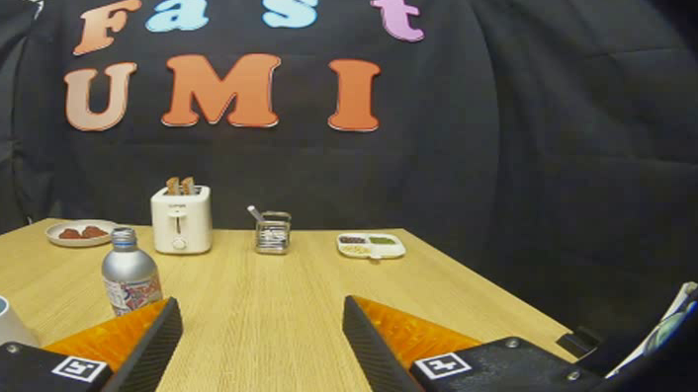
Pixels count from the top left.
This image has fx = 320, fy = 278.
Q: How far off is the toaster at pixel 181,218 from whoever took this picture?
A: 68.0 cm
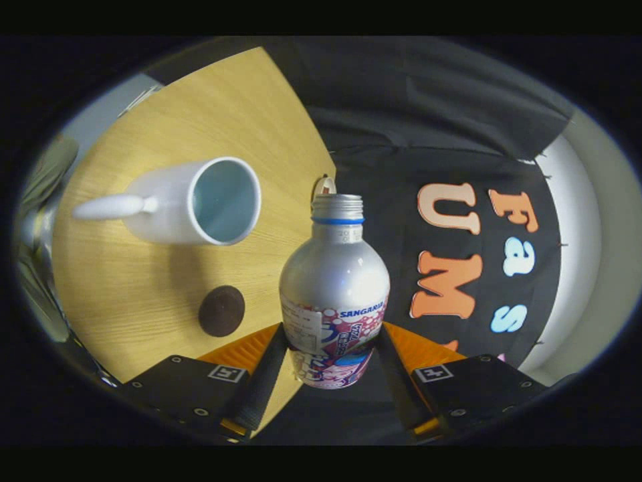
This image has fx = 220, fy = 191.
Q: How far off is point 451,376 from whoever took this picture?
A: 5.9 cm
